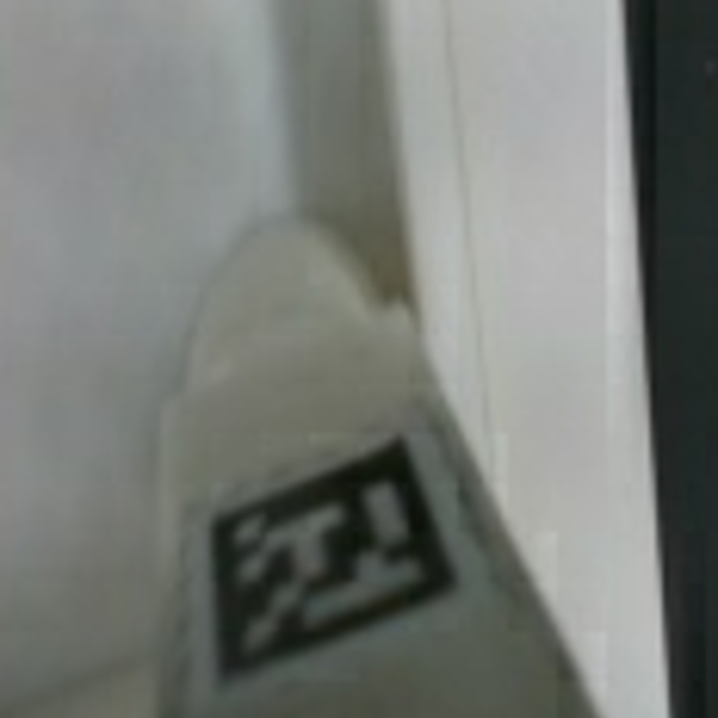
the panel seen at (485,15) distance to camera: 12.0 cm
the surface at (269,219) camera range: 14.8 cm
3D dist the surface at (157,52) to the panel seen at (485,15): 5.0 cm
